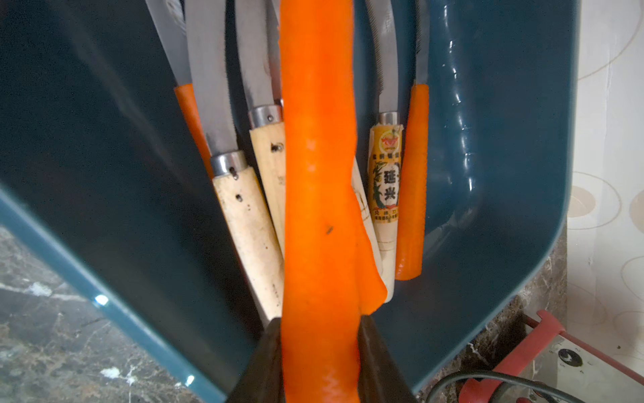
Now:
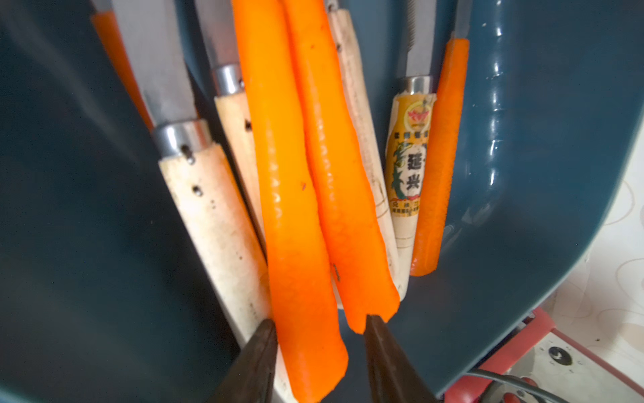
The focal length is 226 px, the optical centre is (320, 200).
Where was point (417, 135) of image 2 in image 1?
[389, 156]
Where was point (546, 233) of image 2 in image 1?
[520, 231]
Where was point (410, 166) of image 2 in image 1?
[386, 181]
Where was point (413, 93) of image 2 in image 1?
[384, 124]
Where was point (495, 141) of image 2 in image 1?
[467, 154]
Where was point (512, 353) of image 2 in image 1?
[522, 356]
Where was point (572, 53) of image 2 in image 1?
[511, 84]
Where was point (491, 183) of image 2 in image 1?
[470, 190]
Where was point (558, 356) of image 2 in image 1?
[568, 358]
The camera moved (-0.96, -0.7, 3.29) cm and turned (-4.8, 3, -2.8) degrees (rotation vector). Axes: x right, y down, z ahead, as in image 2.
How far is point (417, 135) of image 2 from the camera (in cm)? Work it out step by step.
Same point in image 1: (389, 156)
Lens distortion: small
With the camera's turn undone = (389, 156) rotated by (4.8, -3, 2.8) degrees = (380, 140)
Parallax in x = 380 - 417 = -37 px
Pixels from centre = 380 - 320 = 60 px
Depth = (focal length * move right - pixels from centre * move ahead) / parallax = (226 * (-0.96) - 60 * 3.29) / (-37) = (-216.96 - 197.4) / (-37) = -414.36 / (-37) = 11.2 cm
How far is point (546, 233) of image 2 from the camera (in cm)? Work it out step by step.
Same point in image 1: (520, 231)
Lens distortion: small
With the camera's turn undone = (520, 231) rotated by (4.8, -3, 2.8) degrees = (497, 220)
Parallax in x = 497 - 546 = -49 px
Pixels from centre = 497 - 320 = 177 px
Depth = (focal length * move right - pixels from centre * move ahead) / parallax = (226 * (-0.96) - 177 * 3.29) / (-49) = (-216.96 - 582.33) / (-49) = -799.29 / (-49) = 16.3 cm
